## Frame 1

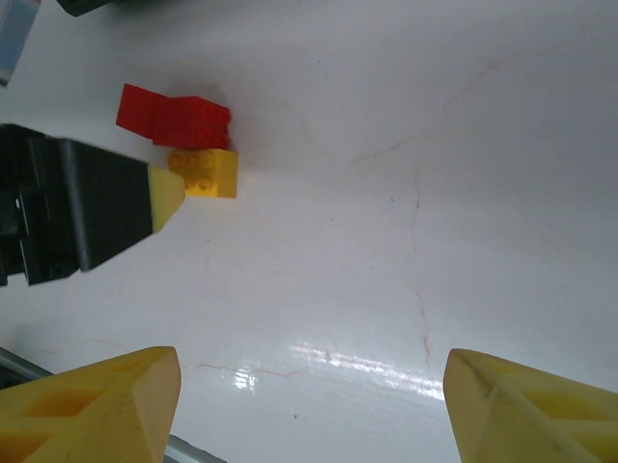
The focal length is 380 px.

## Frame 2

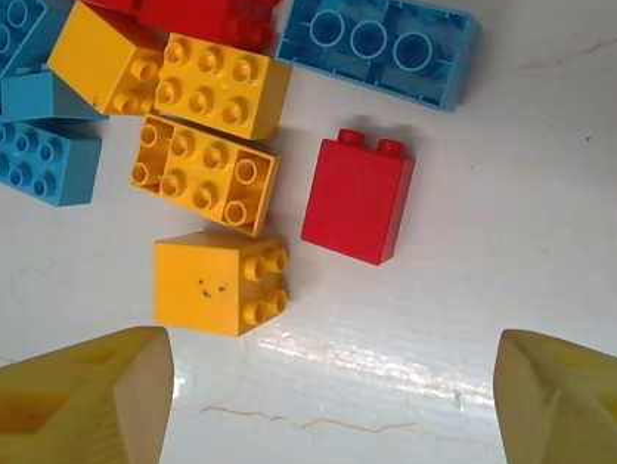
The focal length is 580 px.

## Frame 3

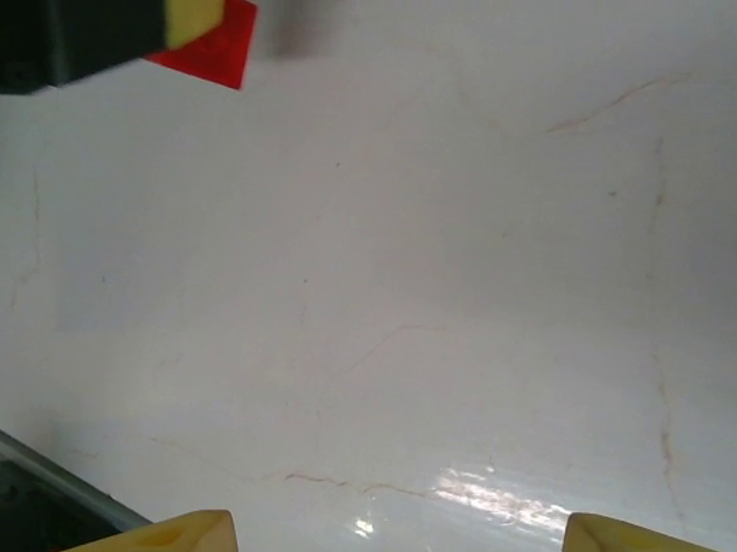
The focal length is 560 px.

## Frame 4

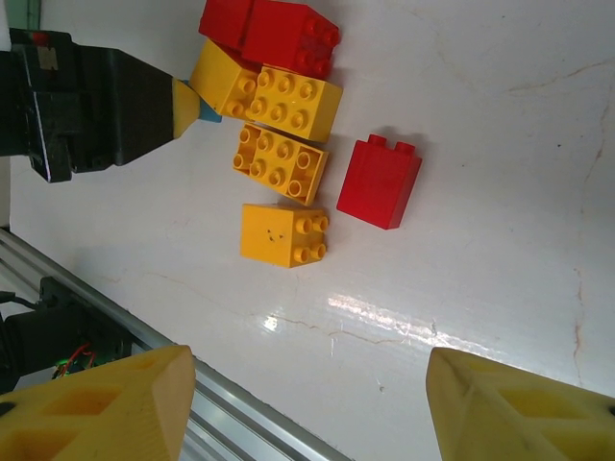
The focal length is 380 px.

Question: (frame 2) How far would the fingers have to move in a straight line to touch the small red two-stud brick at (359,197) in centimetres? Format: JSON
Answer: {"result_cm": 11.1}

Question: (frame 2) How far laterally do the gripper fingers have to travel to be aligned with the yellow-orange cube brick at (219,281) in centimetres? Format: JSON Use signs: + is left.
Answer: {"left_cm": 4.1}

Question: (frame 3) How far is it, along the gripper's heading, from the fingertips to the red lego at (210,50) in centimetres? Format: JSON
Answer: {"result_cm": 17.1}

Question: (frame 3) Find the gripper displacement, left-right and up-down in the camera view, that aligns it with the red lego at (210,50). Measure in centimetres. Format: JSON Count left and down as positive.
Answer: {"left_cm": 7.3, "down_cm": -7.6}

